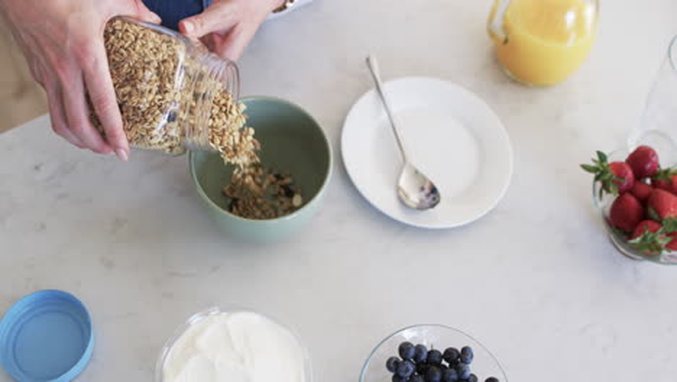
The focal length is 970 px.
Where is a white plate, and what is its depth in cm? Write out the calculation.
Position in the image: (431, 148)
Edges: (345, 125), (509, 177)
Apparent size = √((509 - 345)² + (177 - 125)²) = 172 px
True size ≈ 18.6 cm
Distance = focal length · true size / apparent size = 970 · 18.6 / 172 = 104.9 cm
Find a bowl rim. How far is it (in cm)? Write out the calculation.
Position in the image: (297, 211)
Edges: (207, 203), (329, 141)
Apparent size = √((329 - 207)² + (203 - 141)²) = 137 px
True size ≈ 13.1 cm
Distance = focal length · true size / apparent size = 970 · 13.1 / 137 = 92.8 cm
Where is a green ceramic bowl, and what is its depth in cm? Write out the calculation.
Position in the image: (277, 154)
Edges: (219, 226), (313, 119)
Apparent size = √((313 - 219)² + (226 - 119)²) = 142 px
True size ≈ 14.6 cm
Distance = focal length · true size / apparent size = 970 · 14.6 / 142 = 99.7 cm
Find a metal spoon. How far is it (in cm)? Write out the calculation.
Position in the image: (410, 174)
Edges: (368, 57), (424, 209)
Apparent size = √((424 - 368)² + (209 - 57)²) = 162 px
True size ≈ 16.7 cm
Distance = focal length · true size / apparent size = 970 · 16.7 / 162 = 100.0 cm
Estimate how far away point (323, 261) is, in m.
0.964
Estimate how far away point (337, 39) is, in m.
1.108
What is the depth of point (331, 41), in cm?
110.7
